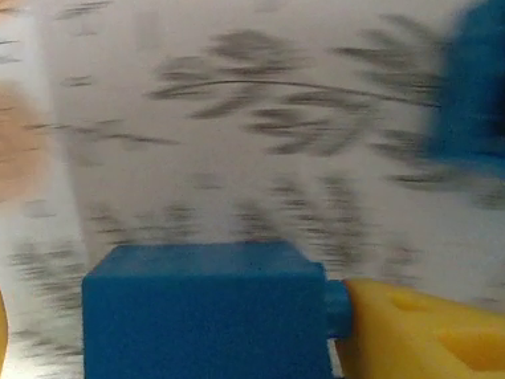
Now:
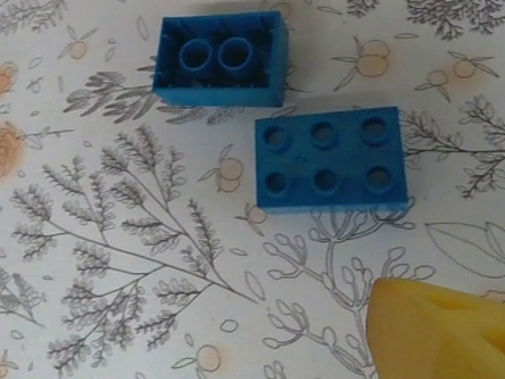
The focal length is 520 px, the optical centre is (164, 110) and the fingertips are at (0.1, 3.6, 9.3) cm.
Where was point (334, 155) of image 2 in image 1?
out of view
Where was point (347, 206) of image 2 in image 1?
out of view
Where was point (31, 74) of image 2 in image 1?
out of view
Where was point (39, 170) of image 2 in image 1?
[85, 211]
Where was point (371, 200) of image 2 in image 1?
out of view
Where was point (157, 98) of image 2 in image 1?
[377, 127]
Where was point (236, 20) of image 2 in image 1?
out of view
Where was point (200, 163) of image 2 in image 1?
[453, 281]
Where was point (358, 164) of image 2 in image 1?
out of view
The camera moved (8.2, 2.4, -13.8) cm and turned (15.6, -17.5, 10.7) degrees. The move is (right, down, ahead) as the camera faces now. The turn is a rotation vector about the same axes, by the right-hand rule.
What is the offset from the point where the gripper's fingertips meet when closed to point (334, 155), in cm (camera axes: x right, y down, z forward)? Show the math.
Match in image 1: out of view, so can't triangulate
Depth ≈ 17.0 cm
Right of the camera = (x − centre x) × depth / focal length = (334 − 164) × 17.0 / 520 = 5.6 cm
Down from the camera = (y − centre y) × depth / focal length = (155 − 110) × 17.0 / 520 = 1.5 cm
Offset = (right, down, depth) − fingertips = (5.6, 1.5, 17.0) − (0.1, 3.6, 9.3) = (5.5, -2.1, 7.7) cm
Would closing now pinch that exact spot? no
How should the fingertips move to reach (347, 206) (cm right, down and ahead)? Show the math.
Match in image 1: out of view, so can't triangulate
Depth ≈ 16.5 cm
Right of the camera = (x − centre x) × depth / focal length = (347 − 164) × 16.5 / 520 = 5.8 cm
Down from the camera = (y − centre y) × depth / focal length = (206 − 110) × 16.5 / 520 = 3.0 cm
Offset = (right, down, depth) − fingertips = (5.8, 3.0, 16.5) − (0.1, 3.6, 9.3) = (5.7, -0.6, 7.2) cm
Would closing now pinch that exact spot? no
